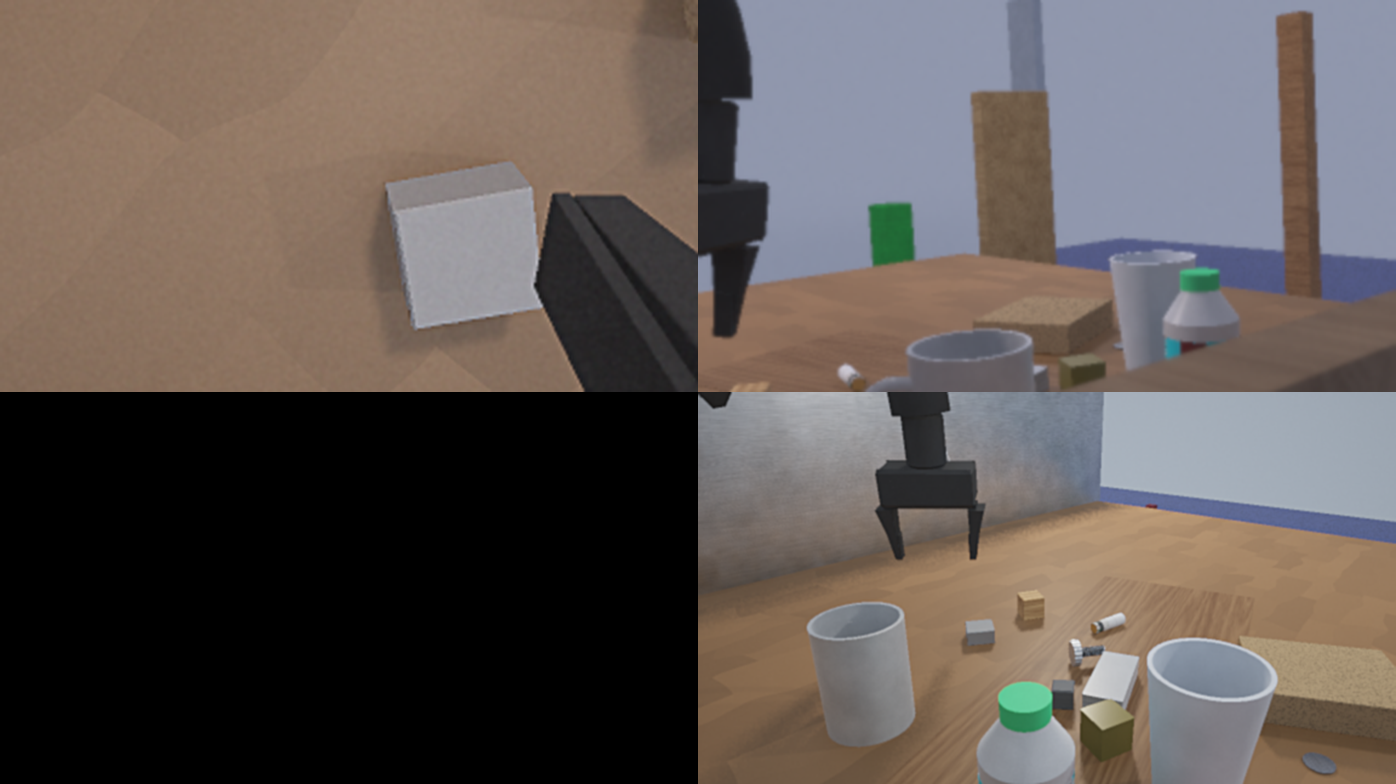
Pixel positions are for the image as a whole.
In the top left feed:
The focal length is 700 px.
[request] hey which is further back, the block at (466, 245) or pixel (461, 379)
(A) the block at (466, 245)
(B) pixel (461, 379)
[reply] B
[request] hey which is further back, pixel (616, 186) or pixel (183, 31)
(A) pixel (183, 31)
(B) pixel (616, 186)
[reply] B
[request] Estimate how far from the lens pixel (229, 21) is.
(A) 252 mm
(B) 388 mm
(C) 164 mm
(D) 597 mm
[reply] C
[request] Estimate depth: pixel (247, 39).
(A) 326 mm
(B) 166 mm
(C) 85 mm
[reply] B
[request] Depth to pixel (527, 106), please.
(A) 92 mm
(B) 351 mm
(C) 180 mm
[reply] C
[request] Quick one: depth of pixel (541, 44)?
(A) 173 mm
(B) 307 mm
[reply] A
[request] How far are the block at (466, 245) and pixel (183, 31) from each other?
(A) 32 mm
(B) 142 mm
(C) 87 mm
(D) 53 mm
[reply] C
